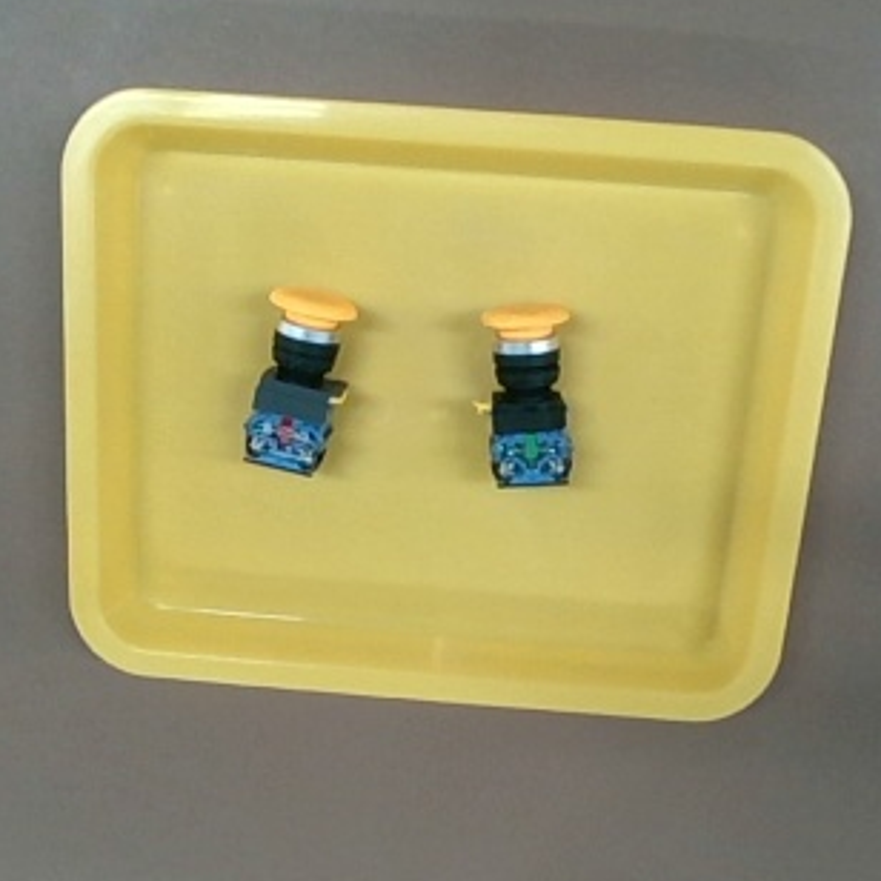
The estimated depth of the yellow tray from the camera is 20 in.
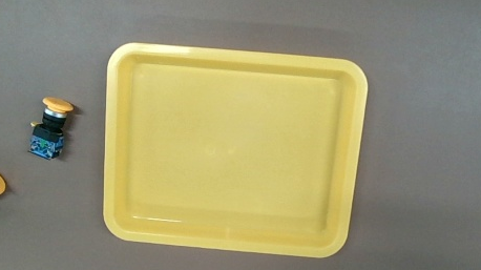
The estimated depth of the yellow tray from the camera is 21 in.
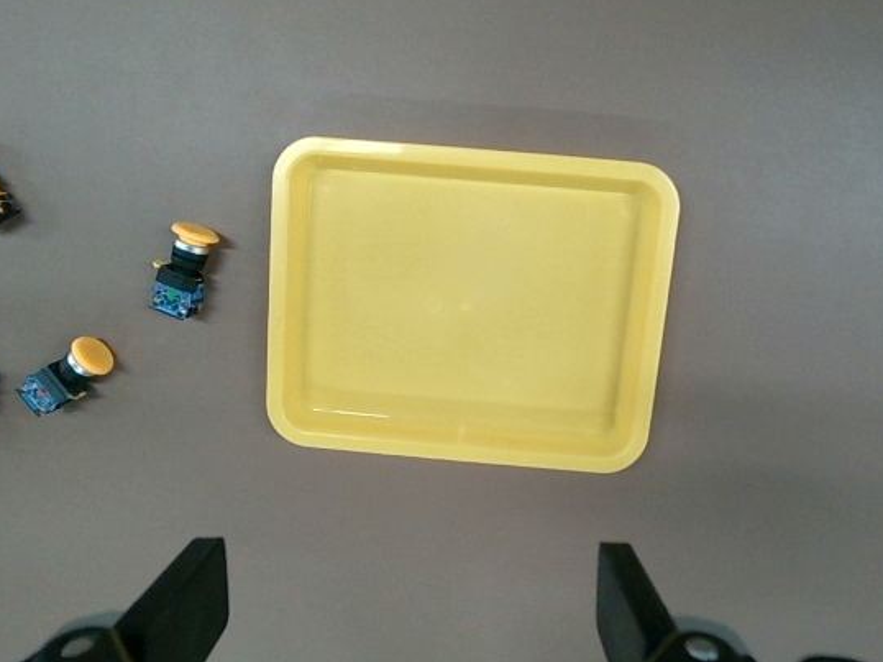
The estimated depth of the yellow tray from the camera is 22 in.
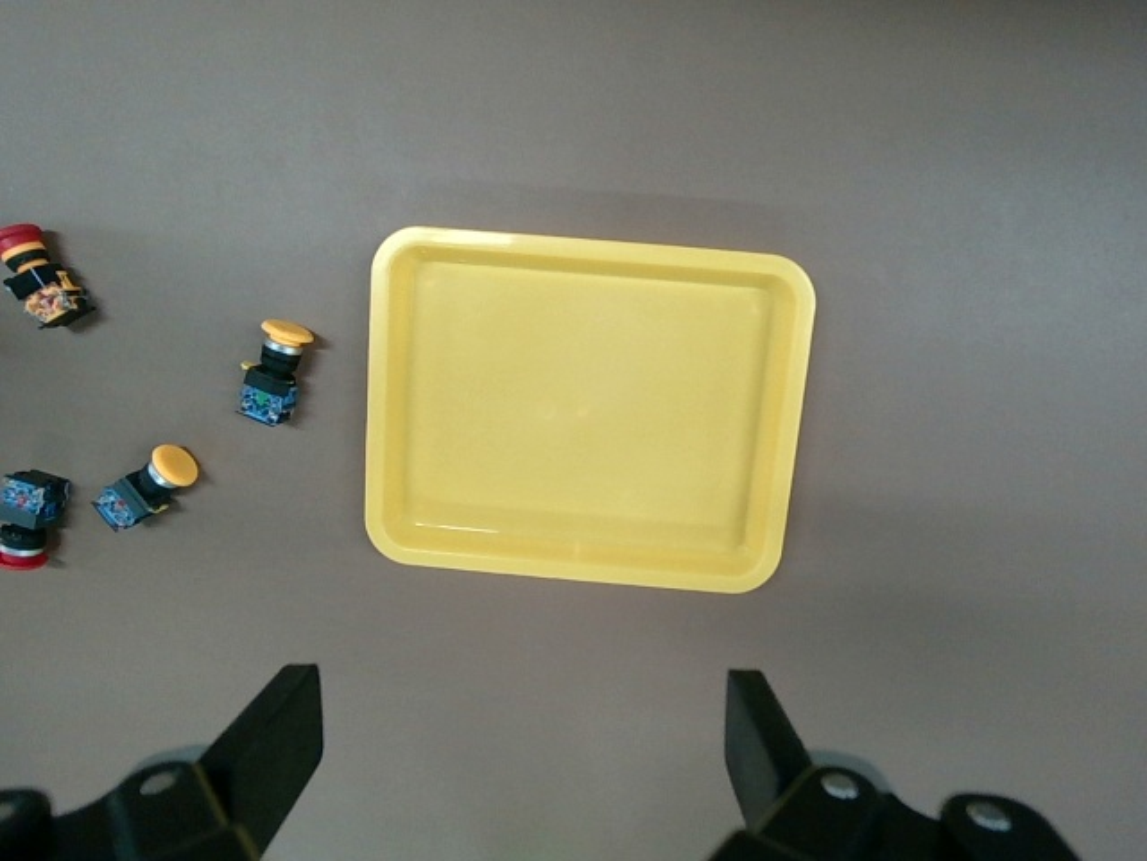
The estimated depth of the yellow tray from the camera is 22 in.
